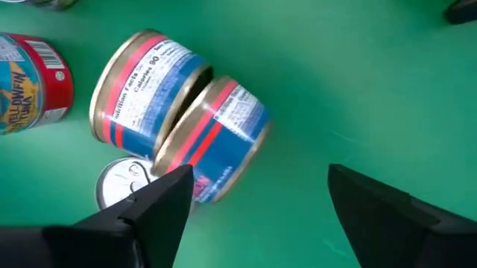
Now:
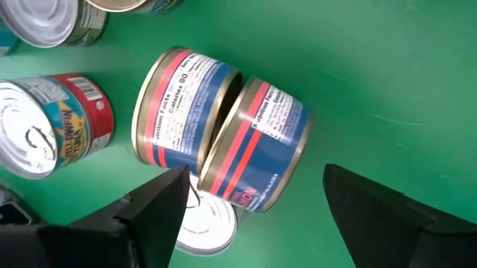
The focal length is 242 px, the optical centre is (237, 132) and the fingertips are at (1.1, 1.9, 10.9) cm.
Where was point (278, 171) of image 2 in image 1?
[232, 165]
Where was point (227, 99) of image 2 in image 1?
[194, 90]
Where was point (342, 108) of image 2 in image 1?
[300, 119]
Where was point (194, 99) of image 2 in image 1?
[161, 82]
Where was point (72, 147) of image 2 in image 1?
[19, 113]
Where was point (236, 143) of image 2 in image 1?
[196, 131]
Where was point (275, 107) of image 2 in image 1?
[238, 104]
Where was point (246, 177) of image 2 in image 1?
[200, 166]
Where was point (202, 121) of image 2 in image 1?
[166, 106]
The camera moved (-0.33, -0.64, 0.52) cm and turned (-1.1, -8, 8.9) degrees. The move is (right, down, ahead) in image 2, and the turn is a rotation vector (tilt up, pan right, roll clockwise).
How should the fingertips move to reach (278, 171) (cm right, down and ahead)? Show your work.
In image 1: (232, 165)
Lens distortion: small
Corrected for the turn = (232, 165) rotated by (1.1, 8, -8.9) degrees = (271, 158)
Disparity in y = 158 - 171 = -13 px
Pixels from centre = 158 - 132 = 26 px
Depth = (focal length · move down - pixels from centre · move ahead) / disparity = (242 · (-0.64) - 26 · 0.52) / (-13) = (-154.88 - 13.52) / (-13) = -168.4 / (-13) = 13.0 cm
Right of the camera = (x - centre x) · depth / focal length = (278 - 237) · 13.0 / 242 = 2.2 cm
Down from the camera = (y - centre y) · depth / focal length = (171 - 132) · 13.0 / 242 = 2.1 cm
From the fingertips = (right, down, depth) - fingertips = (2.2, 2.1, 13.0) - (1.1, 1.9, 10.9) = (1.1, 0.2, 2.1) cm
Would the fingertips close on that exact spot? no
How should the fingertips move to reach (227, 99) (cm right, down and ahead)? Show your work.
In image 1: (194, 90)
Lens distortion: small
Corrected for the turn = (194, 90) rotated by (1.1, 8, -8.9) degrees = (222, 90)
Disparity in y = 90 - 99 = -9 px, too small to triangulate
Depth by eye ≈ 13.8 cm
Right of the camera = (x - centre x) · depth / focal length = (227 - 237) · 13.8 / 242 = -0.6 cm
Down from the camera = (y - centre y) · depth / focal length = (99 - 132) · 13.8 / 242 = -1.9 cm
From the fingertips = (right, down, depth) - fingertips = (-0.6, -1.9, 13.8) - (1.1, 1.9, 10.9) = (-1.7, -3.8, 2.9) cm
Would the fingertips close on that exact spot? no
